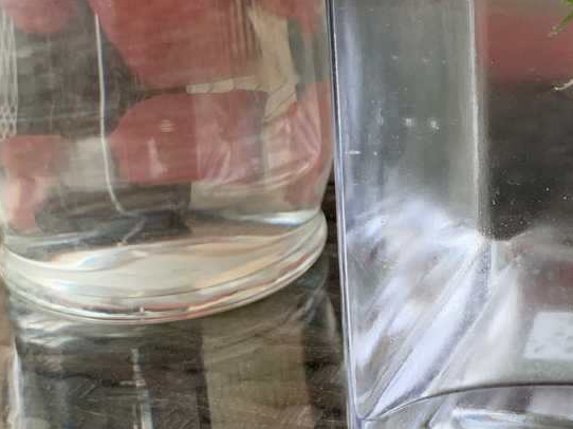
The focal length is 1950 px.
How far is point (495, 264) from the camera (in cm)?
37.6
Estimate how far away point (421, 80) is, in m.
0.372
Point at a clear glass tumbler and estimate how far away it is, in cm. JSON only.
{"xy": [141, 45], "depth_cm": 41.1}
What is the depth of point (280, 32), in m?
0.428
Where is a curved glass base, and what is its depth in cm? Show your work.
Pixel: (167, 273)
Opposite edges: (15, 291), (319, 253)
Apparent span = sqrt((319 - 15)**2 + (291 - 253)**2) = 306 px
True span ~ 6.7 cm
Depth = focal length * true span / apparent span = 1950 * 6.7 / 306 = 42.7 cm
